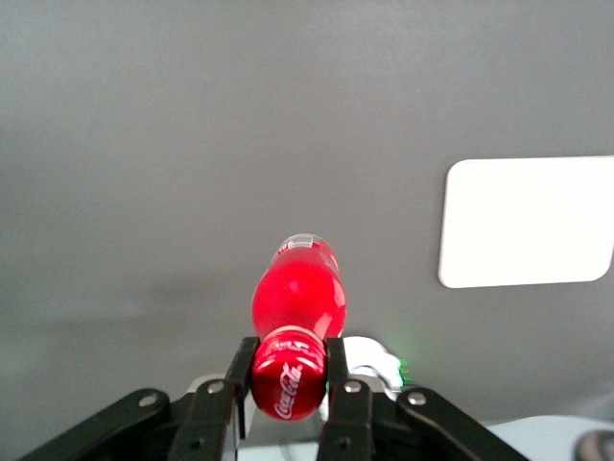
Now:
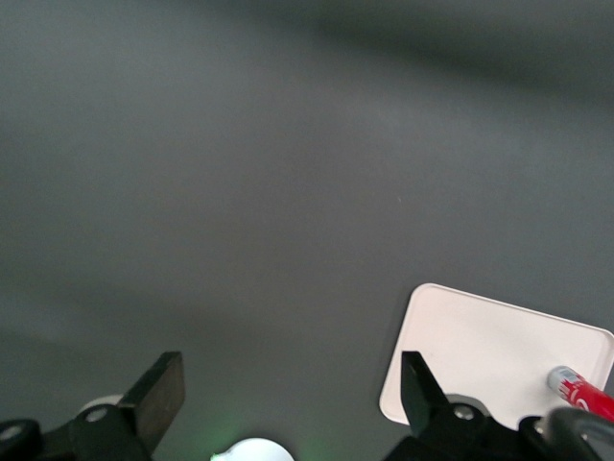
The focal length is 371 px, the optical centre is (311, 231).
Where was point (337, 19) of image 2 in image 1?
out of view
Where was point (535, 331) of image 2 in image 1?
[560, 175]
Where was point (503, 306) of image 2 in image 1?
[528, 162]
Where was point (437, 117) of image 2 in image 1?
out of view
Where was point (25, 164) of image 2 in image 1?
[49, 161]
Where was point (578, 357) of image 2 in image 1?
[599, 187]
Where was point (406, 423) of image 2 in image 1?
[466, 286]
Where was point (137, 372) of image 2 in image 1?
[224, 318]
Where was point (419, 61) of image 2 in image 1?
out of view
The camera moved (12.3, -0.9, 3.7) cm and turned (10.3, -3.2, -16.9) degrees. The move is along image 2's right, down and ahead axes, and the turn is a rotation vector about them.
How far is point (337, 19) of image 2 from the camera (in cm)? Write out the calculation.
Same point in image 1: out of view, so can't triangulate
Depth ≈ 61.0 cm
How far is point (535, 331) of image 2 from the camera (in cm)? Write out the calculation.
Same point in image 1: (560, 175)
Lens distortion: small
With the camera's turn undone = (560, 175) rotated by (-10.3, 3.2, 16.9) degrees = (589, 322)
Disparity in x = 589 - 535 = 54 px
Pixels from centre = 589 - 311 = 278 px
Depth = (focal length * move right - pixels from centre * move ahead) / disparity = (371 * 12.3 - 278 * 3.7) / 54 = (4563.3 - 1028.6) / 54 = 3534.7 / 54 = 65.5 cm
